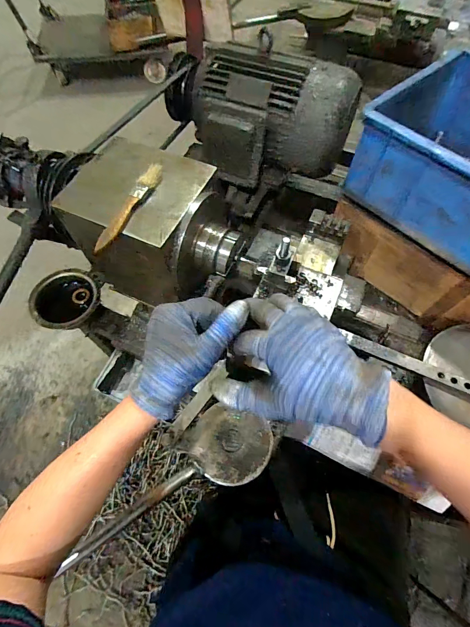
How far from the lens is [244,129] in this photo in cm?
56.8

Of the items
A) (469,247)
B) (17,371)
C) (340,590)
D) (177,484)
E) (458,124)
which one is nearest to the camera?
(340,590)

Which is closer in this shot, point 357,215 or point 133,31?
point 357,215

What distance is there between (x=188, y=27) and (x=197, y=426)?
36.20 inches

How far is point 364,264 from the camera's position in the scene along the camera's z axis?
0.663 meters

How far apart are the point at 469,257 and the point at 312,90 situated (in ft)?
1.254

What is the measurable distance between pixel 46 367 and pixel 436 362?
1.439m

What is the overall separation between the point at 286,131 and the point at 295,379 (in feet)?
1.714

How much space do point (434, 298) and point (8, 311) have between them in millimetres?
1515

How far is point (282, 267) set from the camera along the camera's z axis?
17.76 inches

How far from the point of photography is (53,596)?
40.39 inches

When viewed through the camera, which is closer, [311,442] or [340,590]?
[340,590]

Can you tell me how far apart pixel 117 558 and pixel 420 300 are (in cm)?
121.2

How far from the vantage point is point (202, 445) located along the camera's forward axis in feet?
1.364

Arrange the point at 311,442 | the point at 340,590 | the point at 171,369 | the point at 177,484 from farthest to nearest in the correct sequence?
the point at 311,442
the point at 177,484
the point at 340,590
the point at 171,369

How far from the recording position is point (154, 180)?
1.429 ft

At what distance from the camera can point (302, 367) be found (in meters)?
0.241

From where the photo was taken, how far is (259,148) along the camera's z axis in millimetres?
597

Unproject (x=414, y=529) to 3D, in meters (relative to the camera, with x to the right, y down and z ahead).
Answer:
(0.613, 0.739, 1.120)

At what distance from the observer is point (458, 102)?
1.999 feet

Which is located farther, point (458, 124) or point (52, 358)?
point (52, 358)

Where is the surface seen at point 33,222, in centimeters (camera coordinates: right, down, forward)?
(-31.3, -14.1, 51.0)

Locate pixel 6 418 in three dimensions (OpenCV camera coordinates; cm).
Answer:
(-92.6, 42.3, 132.5)
